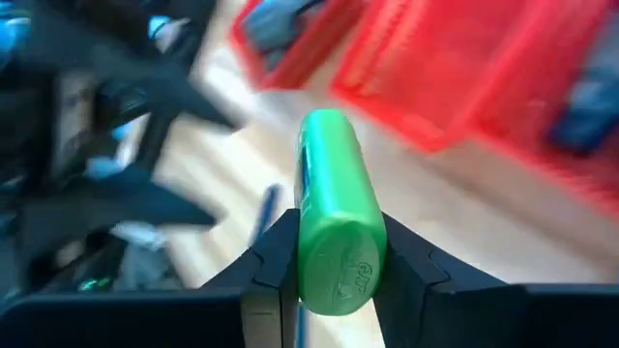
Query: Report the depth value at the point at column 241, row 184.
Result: 0.427 m.
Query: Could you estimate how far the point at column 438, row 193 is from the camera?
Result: 0.258 m.
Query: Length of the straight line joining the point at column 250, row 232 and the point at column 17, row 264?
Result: 0.268 m.
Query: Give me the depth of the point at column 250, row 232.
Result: 0.402 m.
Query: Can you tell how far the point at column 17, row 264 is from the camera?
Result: 0.145 m.
